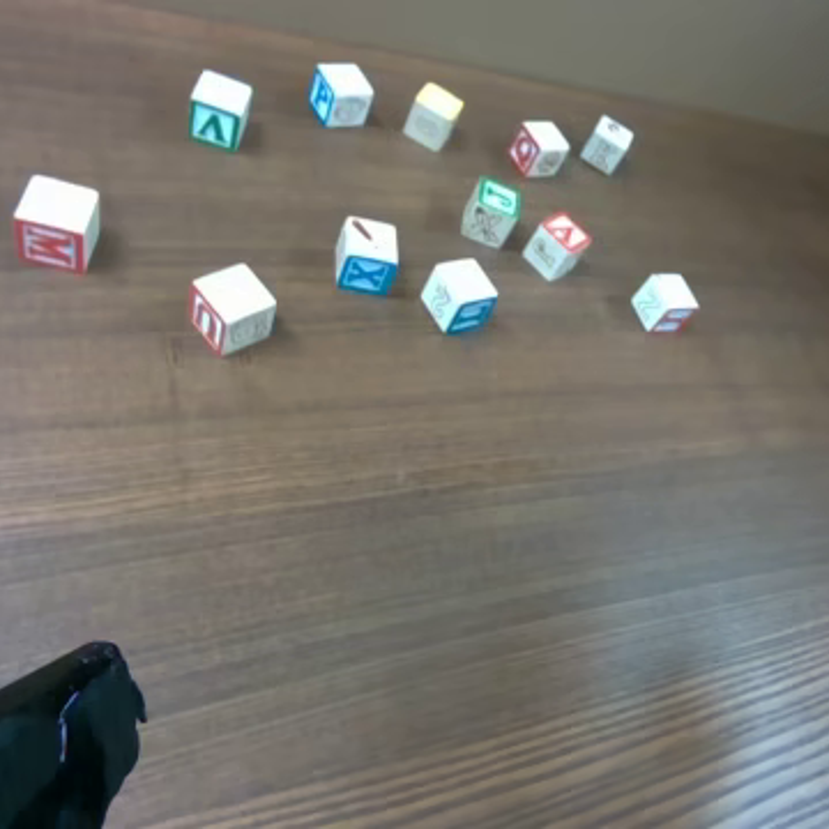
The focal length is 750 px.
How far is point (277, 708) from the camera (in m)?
0.306
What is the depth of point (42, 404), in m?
0.332
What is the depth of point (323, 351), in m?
0.411
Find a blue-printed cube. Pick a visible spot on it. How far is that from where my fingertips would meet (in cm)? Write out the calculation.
Where the fingertips would meet: at (490, 680), depth ≈ 9.5 cm
Blue-printed cube: at (367, 256), depth ≈ 42.3 cm
Forward = object depth - fingertip depth = 42.3 - 9.5 = 32.8 cm
Right of the fingertips ≈ -7.3 cm
Down from the fingertips ≈ -12.4 cm
Total distance = √(forward² + right² + down²) = √(32.8² + (-7.3)² + (-12.4)²) = 35.8 cm
